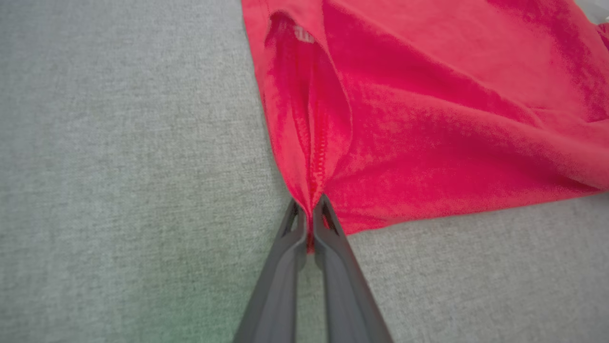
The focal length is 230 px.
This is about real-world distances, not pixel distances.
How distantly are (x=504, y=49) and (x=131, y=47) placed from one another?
0.863ft

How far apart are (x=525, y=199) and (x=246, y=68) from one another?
0.572 feet

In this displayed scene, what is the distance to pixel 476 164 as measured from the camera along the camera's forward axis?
12.7cm

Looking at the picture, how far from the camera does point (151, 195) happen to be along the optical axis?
0.097 metres

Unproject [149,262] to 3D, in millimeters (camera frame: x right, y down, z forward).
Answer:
(-60, 31, 88)

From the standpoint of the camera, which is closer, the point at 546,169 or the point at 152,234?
the point at 152,234

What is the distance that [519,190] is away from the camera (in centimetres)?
12.7

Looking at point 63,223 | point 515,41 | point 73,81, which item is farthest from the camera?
point 515,41

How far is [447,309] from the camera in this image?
0.096 metres

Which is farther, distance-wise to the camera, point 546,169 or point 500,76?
point 500,76

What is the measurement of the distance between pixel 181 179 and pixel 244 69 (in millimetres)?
72

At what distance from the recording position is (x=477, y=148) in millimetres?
125

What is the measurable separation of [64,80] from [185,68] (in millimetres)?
62

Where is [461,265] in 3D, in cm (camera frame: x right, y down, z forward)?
(7.2, 3.9, 10.4)

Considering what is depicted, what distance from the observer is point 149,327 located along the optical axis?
0.263 feet

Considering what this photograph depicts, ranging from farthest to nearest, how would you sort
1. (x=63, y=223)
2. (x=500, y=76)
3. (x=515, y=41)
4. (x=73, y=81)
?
1. (x=515, y=41)
2. (x=500, y=76)
3. (x=73, y=81)
4. (x=63, y=223)

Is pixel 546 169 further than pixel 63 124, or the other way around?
pixel 546 169

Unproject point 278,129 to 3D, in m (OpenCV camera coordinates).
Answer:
(-0.013, -0.025, 0.112)

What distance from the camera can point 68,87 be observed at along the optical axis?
0.113m

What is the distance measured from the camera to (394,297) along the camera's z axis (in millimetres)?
95

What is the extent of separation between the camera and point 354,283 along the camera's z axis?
0.205 ft

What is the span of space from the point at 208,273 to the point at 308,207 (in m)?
0.046

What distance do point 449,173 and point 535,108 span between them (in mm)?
93
